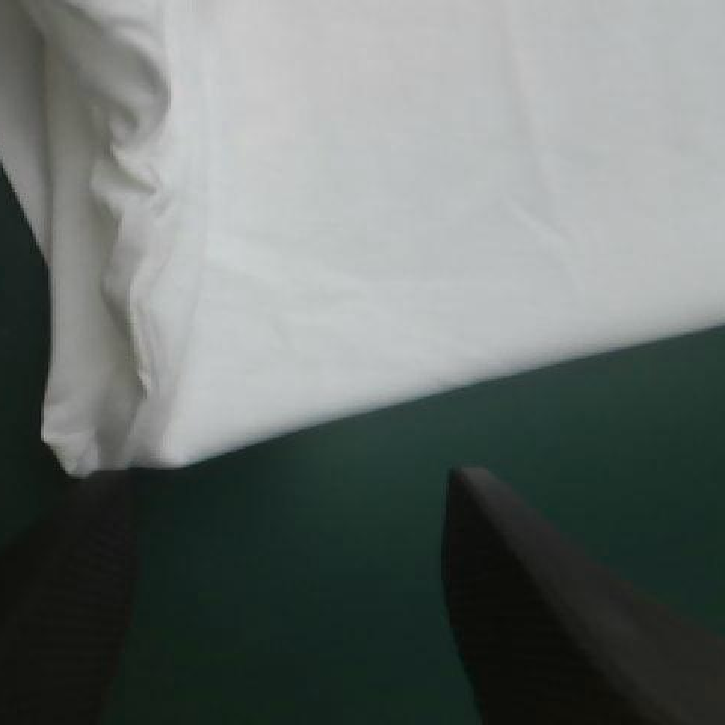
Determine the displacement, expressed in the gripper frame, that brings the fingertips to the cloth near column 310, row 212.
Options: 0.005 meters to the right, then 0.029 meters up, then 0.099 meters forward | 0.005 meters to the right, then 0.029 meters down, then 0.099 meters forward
0.005 meters to the right, then 0.029 meters up, then 0.099 meters forward
